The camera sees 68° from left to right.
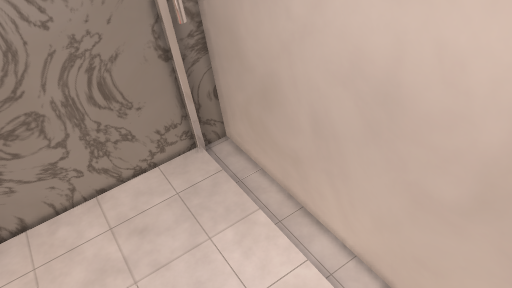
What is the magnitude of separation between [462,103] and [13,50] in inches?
52.82

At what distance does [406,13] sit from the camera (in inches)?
28.92

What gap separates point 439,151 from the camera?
0.817 meters

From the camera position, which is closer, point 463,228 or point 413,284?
point 463,228

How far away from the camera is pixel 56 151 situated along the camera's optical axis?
1515mm

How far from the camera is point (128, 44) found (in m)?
1.469

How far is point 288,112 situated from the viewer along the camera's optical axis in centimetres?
130.9

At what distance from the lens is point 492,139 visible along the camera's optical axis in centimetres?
69.8

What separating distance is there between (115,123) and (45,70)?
343 mm

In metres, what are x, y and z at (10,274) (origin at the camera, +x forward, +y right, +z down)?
(1.420, -0.921, 0.490)

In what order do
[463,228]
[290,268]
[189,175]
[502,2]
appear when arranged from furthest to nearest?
[189,175]
[290,268]
[463,228]
[502,2]

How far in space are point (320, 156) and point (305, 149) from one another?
81mm

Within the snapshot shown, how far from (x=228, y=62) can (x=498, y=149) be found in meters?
1.077

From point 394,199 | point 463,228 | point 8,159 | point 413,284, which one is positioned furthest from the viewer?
point 8,159

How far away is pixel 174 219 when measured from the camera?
60.33 inches

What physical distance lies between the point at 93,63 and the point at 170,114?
410 millimetres

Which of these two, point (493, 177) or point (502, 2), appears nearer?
point (502, 2)

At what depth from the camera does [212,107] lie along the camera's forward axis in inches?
72.59

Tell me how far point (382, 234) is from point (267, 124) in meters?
0.600

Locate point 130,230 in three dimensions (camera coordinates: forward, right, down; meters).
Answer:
(1.515, -0.502, 0.346)

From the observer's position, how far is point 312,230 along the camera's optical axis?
1459 mm

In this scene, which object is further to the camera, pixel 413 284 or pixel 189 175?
pixel 189 175

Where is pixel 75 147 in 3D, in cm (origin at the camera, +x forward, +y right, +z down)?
(155.1, -74.0, 1.4)
